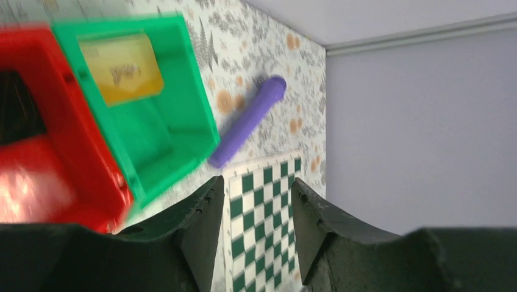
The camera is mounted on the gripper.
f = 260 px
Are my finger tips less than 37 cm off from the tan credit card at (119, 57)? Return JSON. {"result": true}
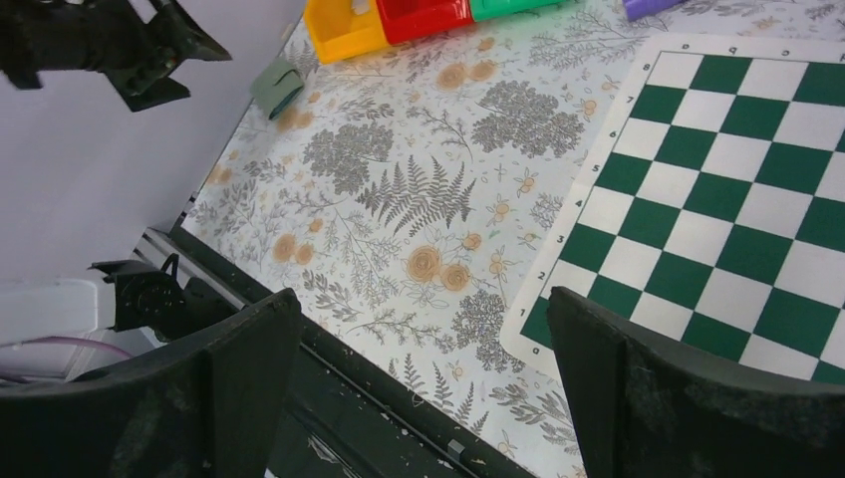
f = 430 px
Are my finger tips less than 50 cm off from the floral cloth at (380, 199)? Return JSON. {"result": true}
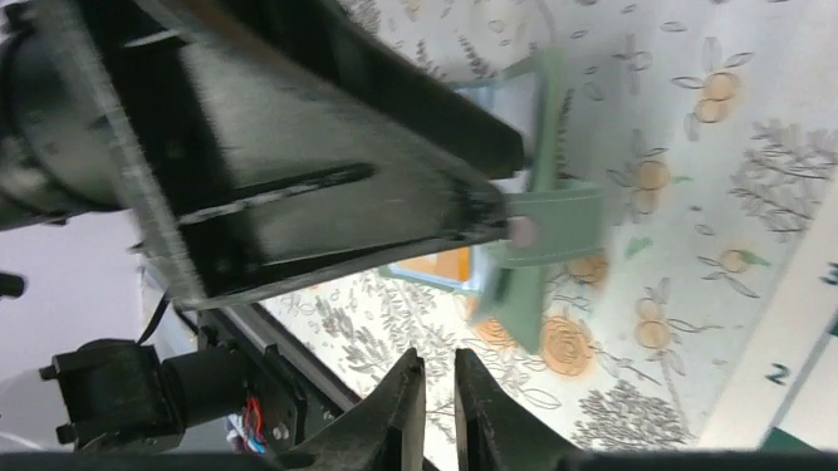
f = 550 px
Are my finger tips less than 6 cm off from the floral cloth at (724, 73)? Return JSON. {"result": false}
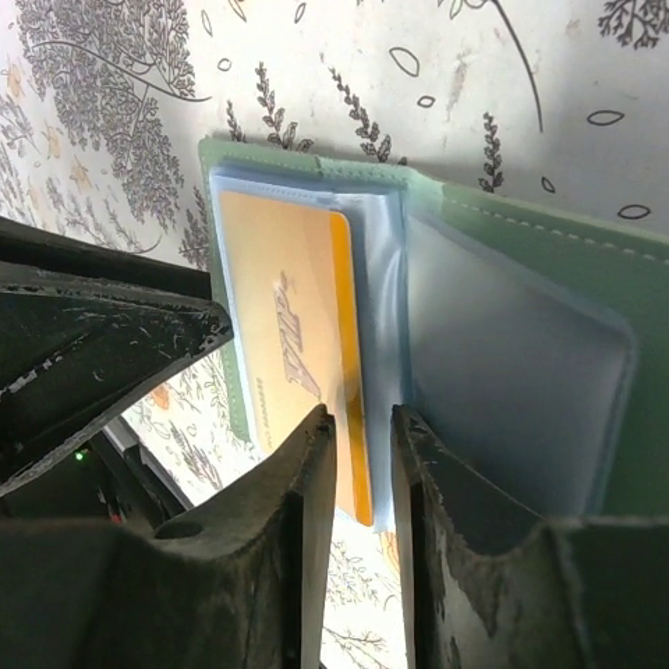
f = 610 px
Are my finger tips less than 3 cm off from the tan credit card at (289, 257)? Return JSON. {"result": false}
